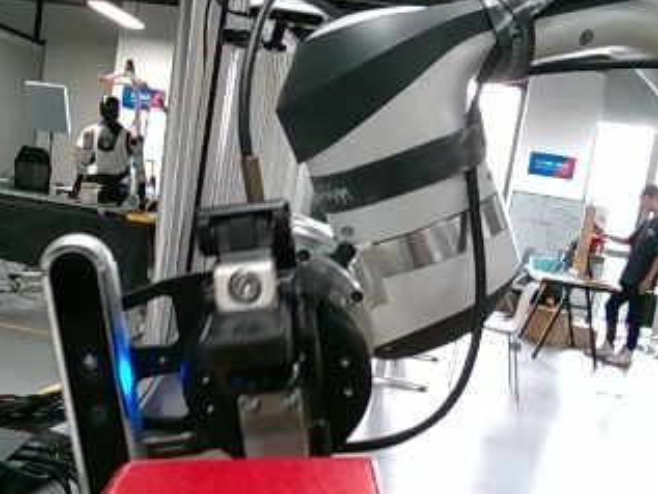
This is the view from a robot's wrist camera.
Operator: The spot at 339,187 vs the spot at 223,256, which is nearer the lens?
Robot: the spot at 223,256
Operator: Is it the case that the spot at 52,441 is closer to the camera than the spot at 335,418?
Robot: no
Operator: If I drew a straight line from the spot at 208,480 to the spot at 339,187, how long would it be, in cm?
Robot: 31.6 centimetres
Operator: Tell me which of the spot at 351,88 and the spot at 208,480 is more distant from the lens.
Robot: the spot at 351,88
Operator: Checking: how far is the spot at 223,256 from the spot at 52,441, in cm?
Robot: 91.2 centimetres
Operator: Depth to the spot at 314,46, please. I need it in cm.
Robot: 45.5 centimetres
